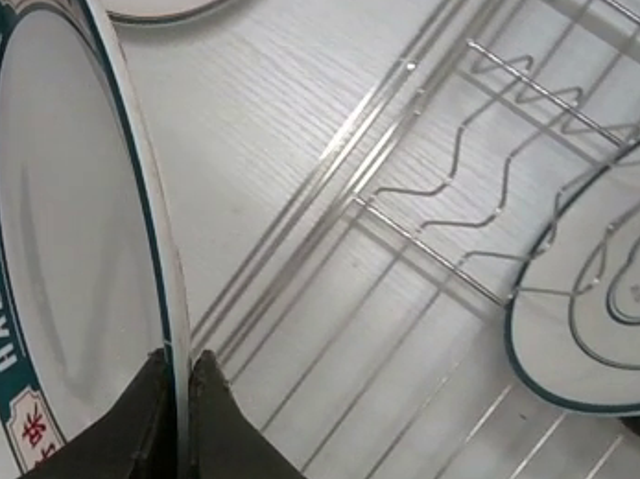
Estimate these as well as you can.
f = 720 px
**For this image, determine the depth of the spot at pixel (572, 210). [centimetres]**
42.7 cm

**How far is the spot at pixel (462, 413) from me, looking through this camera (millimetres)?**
423 mm

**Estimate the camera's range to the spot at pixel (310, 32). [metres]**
0.451 m

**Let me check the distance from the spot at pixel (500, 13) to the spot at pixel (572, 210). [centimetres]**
12.5 cm

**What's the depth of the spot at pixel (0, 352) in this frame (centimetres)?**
24.8 cm

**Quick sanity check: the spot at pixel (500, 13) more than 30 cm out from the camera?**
Yes

